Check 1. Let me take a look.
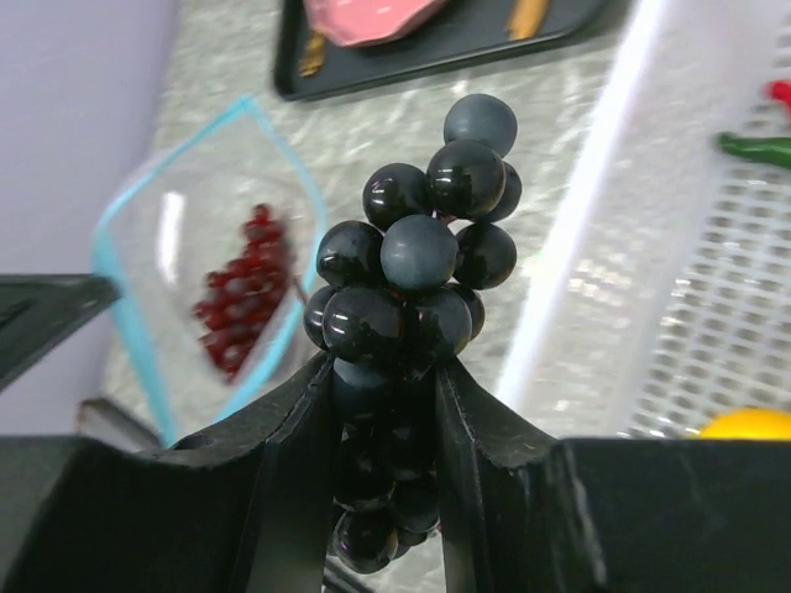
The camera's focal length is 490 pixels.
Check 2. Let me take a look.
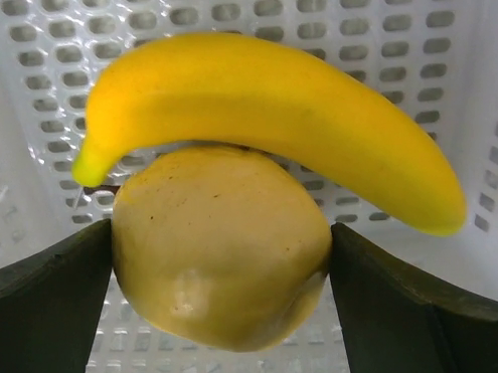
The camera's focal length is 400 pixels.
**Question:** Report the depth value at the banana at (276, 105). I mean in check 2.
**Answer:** I'd say 125 millimeters.

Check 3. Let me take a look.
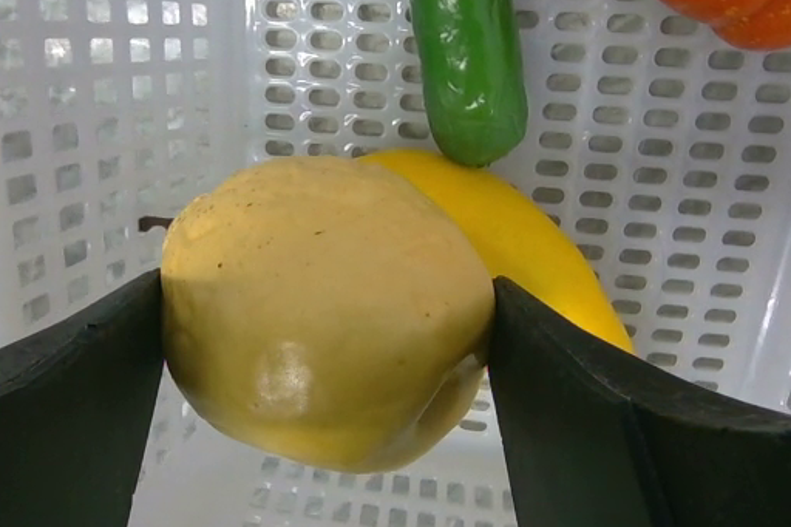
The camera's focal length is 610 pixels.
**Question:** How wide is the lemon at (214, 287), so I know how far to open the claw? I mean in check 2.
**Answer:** It's about 73 millimeters across.

